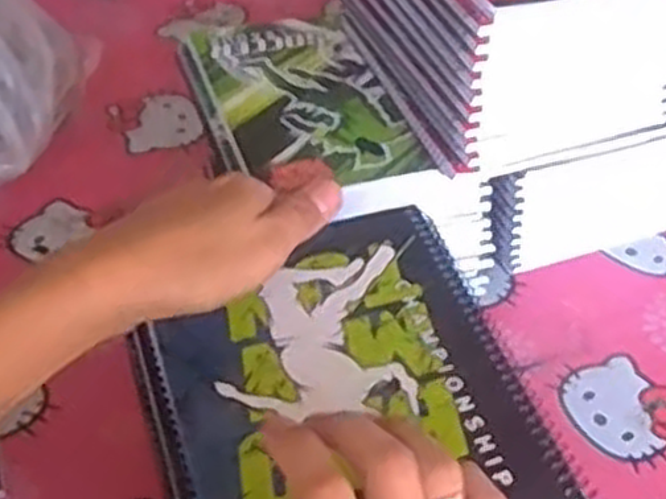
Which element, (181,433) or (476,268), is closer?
(181,433)

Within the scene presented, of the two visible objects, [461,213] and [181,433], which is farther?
[461,213]

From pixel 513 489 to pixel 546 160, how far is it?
11.53 inches

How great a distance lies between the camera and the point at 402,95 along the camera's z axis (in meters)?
0.667

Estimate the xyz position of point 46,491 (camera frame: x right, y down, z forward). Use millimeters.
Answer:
(-158, 138, 586)

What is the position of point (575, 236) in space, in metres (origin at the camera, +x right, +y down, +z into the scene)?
(0.182, -0.009, 0.708)

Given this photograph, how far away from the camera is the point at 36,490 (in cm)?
58.7

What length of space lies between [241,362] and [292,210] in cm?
7.5

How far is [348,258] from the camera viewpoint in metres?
0.496

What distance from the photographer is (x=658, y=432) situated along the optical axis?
0.602 meters

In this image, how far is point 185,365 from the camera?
45.0 cm

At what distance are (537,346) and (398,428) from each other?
0.305 metres

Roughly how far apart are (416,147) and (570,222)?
5.51 inches

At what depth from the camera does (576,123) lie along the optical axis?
2.030 ft

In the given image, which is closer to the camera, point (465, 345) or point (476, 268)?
point (465, 345)

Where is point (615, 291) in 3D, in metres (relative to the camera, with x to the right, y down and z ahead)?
(0.209, 0.031, 0.696)

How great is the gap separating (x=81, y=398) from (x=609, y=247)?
38.7 cm

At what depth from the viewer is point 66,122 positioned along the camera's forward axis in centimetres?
83.0

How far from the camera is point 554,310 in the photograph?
26.72 inches

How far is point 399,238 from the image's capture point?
0.508 meters

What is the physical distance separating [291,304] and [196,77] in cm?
27.2
